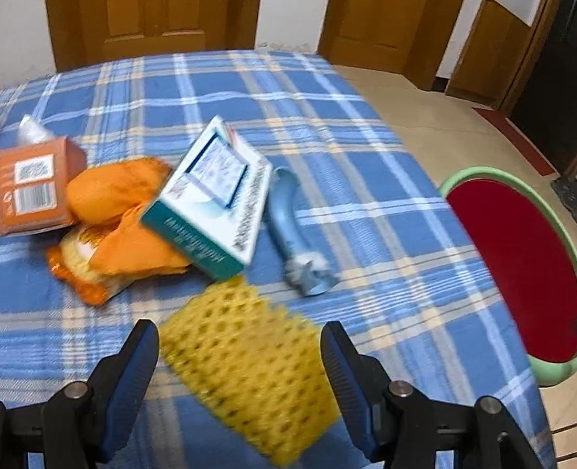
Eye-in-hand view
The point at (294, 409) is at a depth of 0.12 meters.
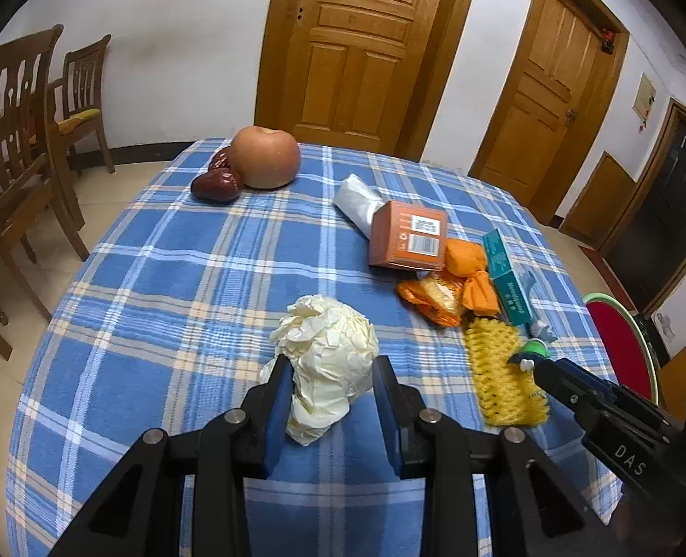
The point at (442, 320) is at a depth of 0.18 meters.
